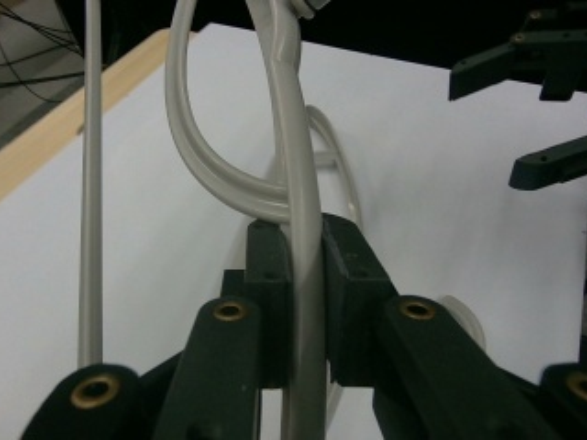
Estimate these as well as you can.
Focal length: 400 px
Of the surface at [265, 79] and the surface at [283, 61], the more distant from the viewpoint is the surface at [265, 79].
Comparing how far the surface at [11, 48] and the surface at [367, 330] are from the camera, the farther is the surface at [11, 48].
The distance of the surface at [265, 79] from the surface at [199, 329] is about 469 millimetres.
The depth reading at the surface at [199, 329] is 66 millimetres.
